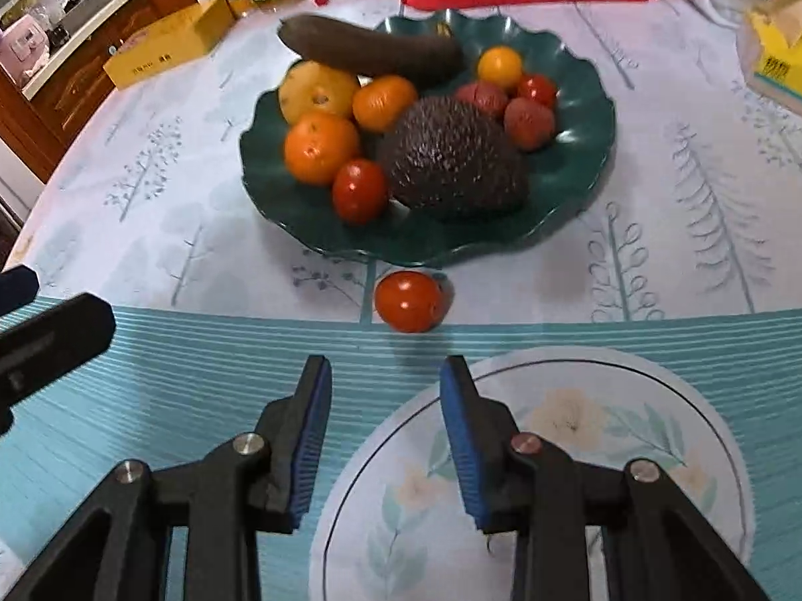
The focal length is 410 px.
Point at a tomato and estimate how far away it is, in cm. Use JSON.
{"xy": [410, 302], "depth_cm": 17.2}
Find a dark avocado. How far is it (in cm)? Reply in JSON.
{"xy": [448, 162], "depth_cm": 17.0}
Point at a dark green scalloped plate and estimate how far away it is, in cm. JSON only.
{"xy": [566, 170], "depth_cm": 19.3}
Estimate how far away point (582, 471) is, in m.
0.071
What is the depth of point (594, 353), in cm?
16.1
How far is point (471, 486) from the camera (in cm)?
7.5
